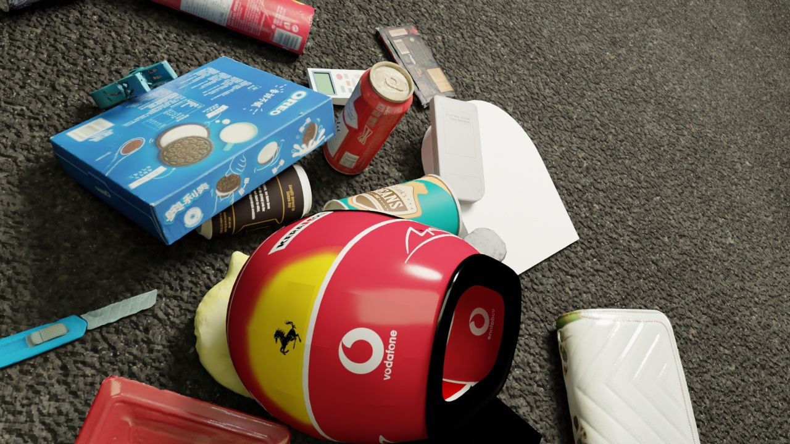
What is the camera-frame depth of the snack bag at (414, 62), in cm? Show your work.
Edge pixels: (377, 27), (428, 106)
True span across the line of sight ≈ 14.8 cm
Apparent span = sqrt((428 - 377)^2 + (106 - 27)^2) = 94 px
Focal length ≈ 570 px
Depth = focal length * true span / apparent span = 570 * 14.8 / 94 = 89.7 cm
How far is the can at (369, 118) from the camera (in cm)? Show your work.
Edge pixels: (401, 67), (334, 169)
True span across the line of sight ≈ 15.4 cm
Apparent span = sqrt((401 - 334)^2 + (169 - 67)^2) = 122 px
Depth = focal length * true span / apparent span = 570 * 15.4 / 122 = 72.0 cm
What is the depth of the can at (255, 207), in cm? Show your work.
Edge pixels: (205, 238), (306, 173)
True span across the line of sight ≈ 14.0 cm
Apparent span = sqrt((306 - 205)^2 + (238 - 173)^2) = 120 px
Depth = focal length * true span / apparent span = 570 * 14.0 / 120 = 66.5 cm
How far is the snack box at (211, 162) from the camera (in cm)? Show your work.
Edge pixels: (102, 200), (326, 95)
True span across the line of sight ≈ 27.3 cm
Apparent span = sqrt((326 - 102)^2 + (200 - 95)^2) = 247 px
Depth = focal length * true span / apparent span = 570 * 27.3 / 247 = 63.0 cm
